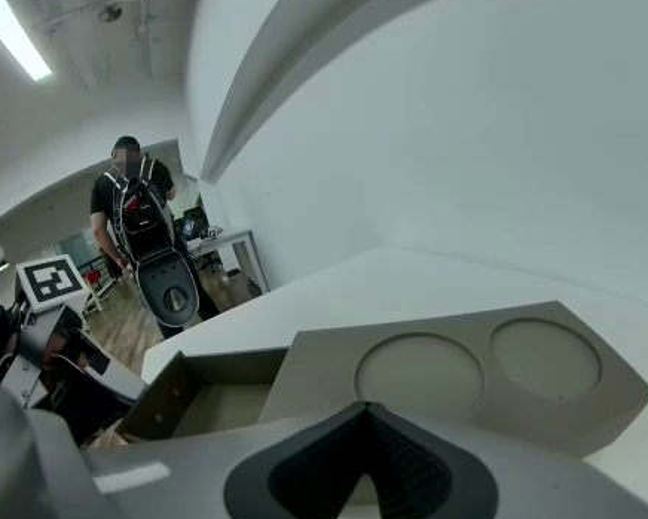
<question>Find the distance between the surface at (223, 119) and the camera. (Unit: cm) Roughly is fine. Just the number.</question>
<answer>133</answer>
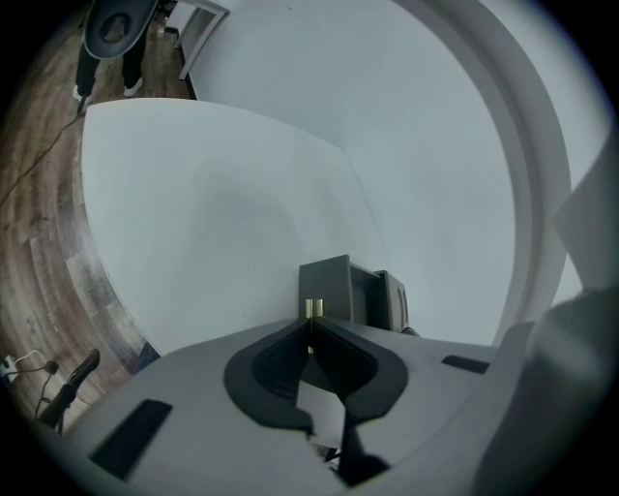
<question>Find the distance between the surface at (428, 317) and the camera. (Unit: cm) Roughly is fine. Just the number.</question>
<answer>58</answer>
